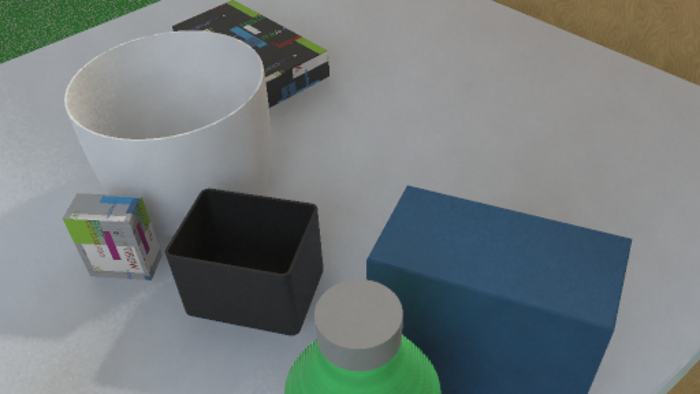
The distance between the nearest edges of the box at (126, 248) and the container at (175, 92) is 1.1 centimetres.
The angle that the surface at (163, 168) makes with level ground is 89 deg.
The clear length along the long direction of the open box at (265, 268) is 7.6 centimetres.
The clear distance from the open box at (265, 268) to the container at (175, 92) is 1.2 centimetres.
